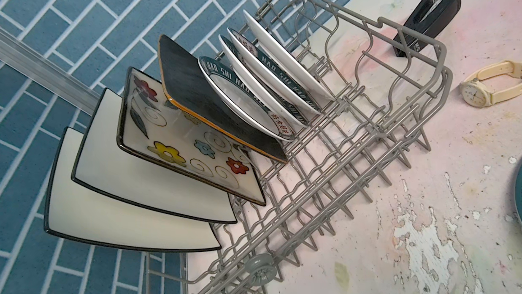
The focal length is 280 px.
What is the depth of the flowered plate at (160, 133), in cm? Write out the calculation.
Physical size ≈ 20.1 cm
Edge pixels: (123, 105), (258, 179)
Apparent size = √((258 − 123)² + (179 − 105)²) = 154 px
Depth = focal length × physical size ÷ apparent size = 280 × 20.1 ÷ 154 = 36.5 cm
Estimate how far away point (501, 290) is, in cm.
23.6
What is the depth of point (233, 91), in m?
0.400
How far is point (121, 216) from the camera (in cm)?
36.2
